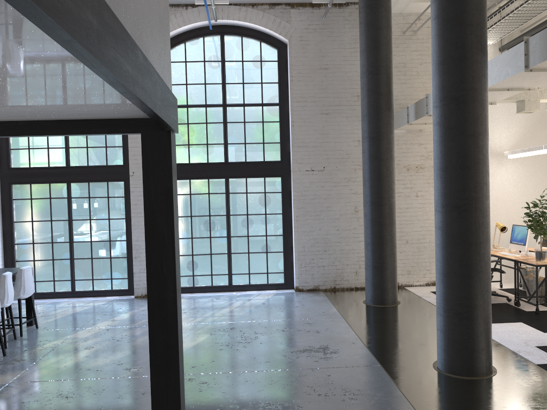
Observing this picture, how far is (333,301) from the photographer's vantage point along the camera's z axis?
26.9ft

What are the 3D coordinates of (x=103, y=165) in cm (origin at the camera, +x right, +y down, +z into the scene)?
(-324, -75, 917)

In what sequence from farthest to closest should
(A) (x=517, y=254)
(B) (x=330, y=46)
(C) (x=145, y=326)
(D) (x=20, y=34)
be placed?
(B) (x=330, y=46) > (A) (x=517, y=254) > (C) (x=145, y=326) > (D) (x=20, y=34)

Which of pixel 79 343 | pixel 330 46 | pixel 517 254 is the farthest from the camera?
pixel 330 46

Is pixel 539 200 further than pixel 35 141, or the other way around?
pixel 35 141

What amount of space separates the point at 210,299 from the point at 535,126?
7016 mm

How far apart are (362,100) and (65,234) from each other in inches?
238

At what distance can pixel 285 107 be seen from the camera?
9317mm

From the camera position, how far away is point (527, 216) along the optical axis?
7279mm

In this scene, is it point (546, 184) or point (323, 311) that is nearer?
point (323, 311)

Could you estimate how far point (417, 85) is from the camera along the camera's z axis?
917 centimetres

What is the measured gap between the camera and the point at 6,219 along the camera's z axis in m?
9.08

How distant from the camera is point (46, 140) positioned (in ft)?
30.0

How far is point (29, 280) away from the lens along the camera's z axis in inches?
266

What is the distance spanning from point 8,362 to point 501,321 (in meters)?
6.30

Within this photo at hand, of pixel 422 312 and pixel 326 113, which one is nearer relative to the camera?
pixel 422 312

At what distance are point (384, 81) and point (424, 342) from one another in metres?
4.10

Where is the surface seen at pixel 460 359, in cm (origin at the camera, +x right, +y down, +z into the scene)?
(184, 152, 471)

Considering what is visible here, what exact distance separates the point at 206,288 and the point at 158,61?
24.3 feet

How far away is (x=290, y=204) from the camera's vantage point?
368 inches

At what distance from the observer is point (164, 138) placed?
2554 millimetres

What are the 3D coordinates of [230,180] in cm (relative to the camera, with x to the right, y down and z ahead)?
(-83, -47, 934)

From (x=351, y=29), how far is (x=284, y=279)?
4.92m
